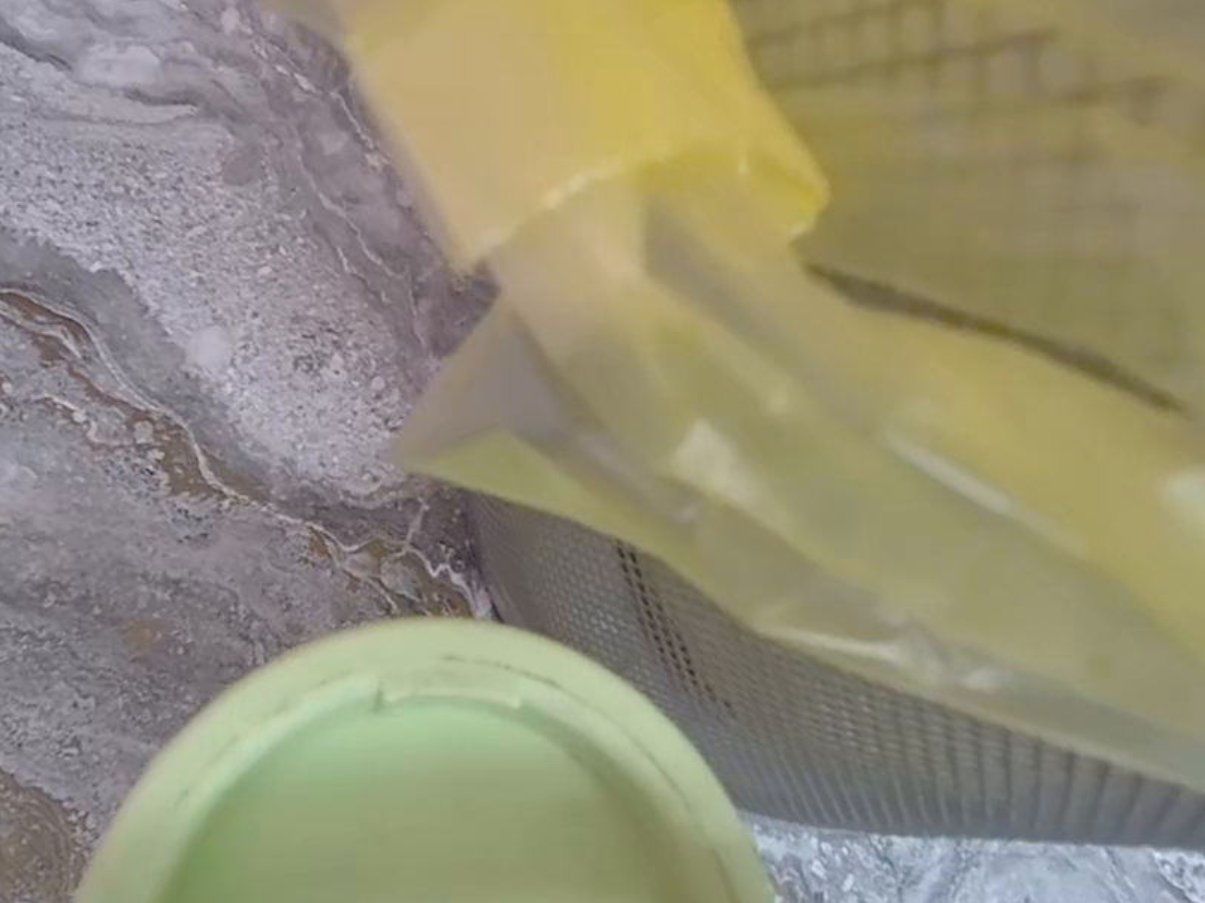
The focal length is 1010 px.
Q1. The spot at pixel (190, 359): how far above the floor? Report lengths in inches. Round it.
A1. 0

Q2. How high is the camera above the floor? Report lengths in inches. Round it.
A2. 10

